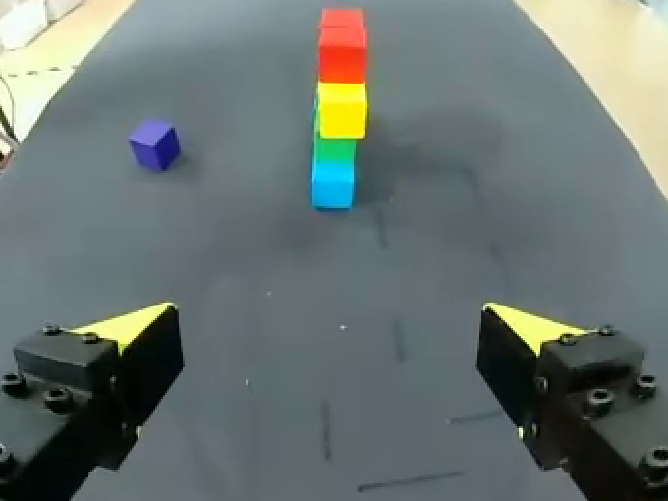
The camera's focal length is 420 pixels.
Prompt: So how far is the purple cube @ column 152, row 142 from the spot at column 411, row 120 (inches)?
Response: They're about 9.4 inches apart.

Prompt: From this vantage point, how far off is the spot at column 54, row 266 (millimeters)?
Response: 274 millimeters or so.

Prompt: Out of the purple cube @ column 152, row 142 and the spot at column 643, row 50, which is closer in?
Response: It's the purple cube @ column 152, row 142.

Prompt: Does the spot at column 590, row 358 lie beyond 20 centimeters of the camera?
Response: No.

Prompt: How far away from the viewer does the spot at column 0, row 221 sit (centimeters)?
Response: It's about 29.5 centimeters away.

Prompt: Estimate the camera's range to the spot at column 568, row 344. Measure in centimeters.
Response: I'd estimate 7.3 centimeters.

